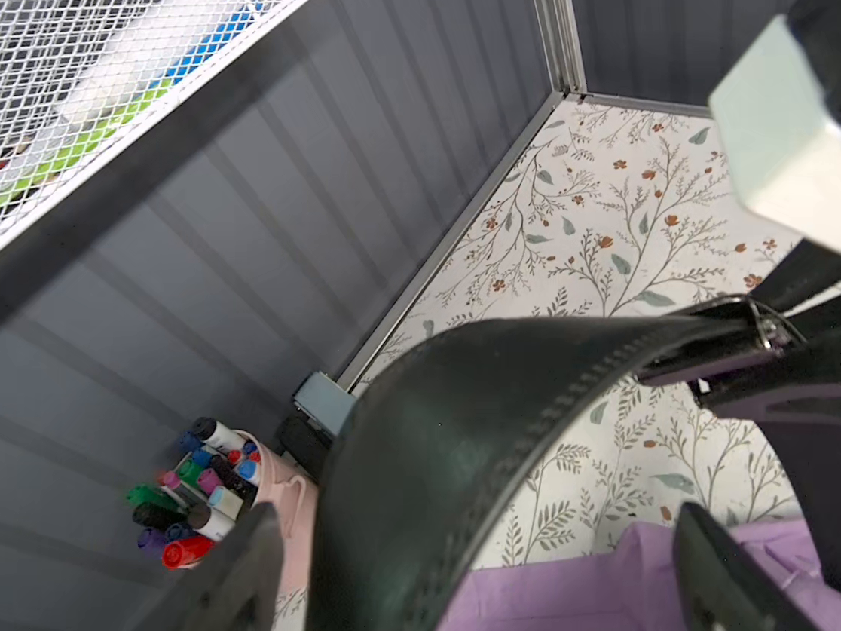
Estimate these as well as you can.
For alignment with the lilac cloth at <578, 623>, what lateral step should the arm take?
Right 7.4 cm
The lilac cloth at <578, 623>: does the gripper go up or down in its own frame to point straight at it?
Down
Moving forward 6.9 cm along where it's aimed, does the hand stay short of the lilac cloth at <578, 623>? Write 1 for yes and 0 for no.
1
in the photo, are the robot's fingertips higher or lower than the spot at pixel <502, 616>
Higher
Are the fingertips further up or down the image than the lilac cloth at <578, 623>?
Up
